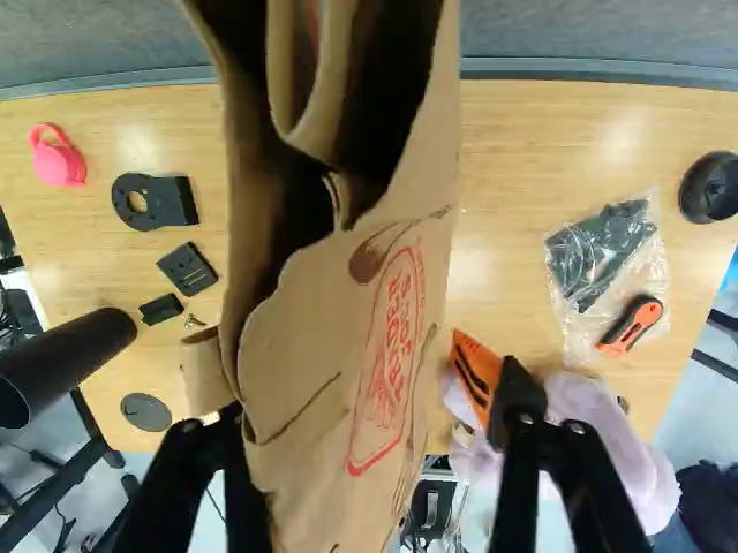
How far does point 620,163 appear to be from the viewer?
33.8cm

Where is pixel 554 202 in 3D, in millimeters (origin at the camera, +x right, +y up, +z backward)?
(231, 112, -357)

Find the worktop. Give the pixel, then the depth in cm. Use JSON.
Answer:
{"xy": [507, 258], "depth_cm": 38.5}

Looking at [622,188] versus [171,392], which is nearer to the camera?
[622,188]

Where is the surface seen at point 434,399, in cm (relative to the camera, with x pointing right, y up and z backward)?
(9.7, -19.1, -47.0)

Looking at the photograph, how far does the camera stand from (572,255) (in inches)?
14.96

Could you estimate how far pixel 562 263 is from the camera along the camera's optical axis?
0.385 m

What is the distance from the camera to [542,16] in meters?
0.246

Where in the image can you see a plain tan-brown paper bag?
(356,380)

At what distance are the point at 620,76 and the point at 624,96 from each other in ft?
0.142

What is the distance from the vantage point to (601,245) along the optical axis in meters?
0.374

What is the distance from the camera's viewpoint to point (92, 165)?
347mm

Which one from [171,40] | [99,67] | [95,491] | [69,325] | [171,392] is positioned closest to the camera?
[171,40]

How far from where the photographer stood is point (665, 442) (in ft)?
4.709

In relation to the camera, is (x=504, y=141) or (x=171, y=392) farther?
(x=171, y=392)

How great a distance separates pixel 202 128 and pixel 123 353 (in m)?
0.385

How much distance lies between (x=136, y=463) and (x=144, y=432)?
62.15 inches

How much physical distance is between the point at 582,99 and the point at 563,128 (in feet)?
0.117

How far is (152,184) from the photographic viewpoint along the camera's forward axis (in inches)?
13.60
